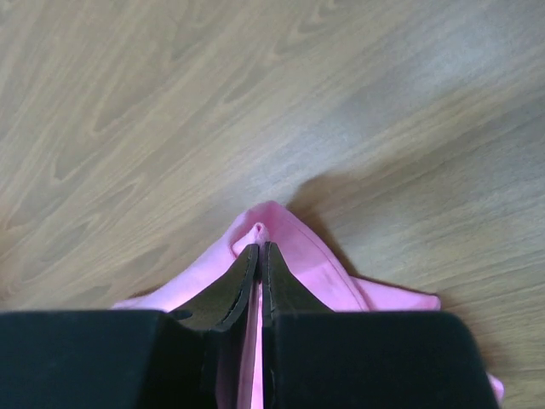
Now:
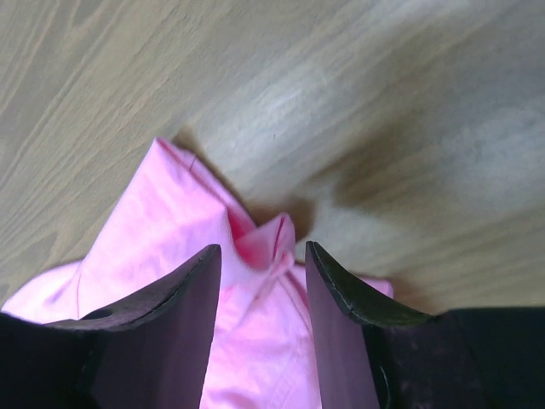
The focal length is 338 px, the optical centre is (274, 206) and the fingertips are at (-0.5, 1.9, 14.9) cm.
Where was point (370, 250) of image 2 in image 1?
[423, 271]
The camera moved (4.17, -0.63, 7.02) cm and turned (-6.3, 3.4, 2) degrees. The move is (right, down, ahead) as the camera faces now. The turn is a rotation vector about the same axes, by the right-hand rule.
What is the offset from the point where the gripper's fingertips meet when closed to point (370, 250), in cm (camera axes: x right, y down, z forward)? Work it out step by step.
In image 1: (423, 271)
Lens distortion: small, but the shift is too small to rely on once the turn is undone
Estimated depth ~ 16.9 cm
Right of the camera = (x - centre x) * depth / focal length = (370 - 274) * 16.9 / 338 = 4.8 cm
Down from the camera = (y - centre y) * depth / focal length = (250 - 206) * 16.9 / 338 = 2.2 cm
From the fingertips = (right, down, depth) - fingertips = (4.8, 2.2, 16.9) - (-0.5, 1.9, 14.9) = (5.3, 0.3, 2.0) cm
Is that point where the fingertips would close? no
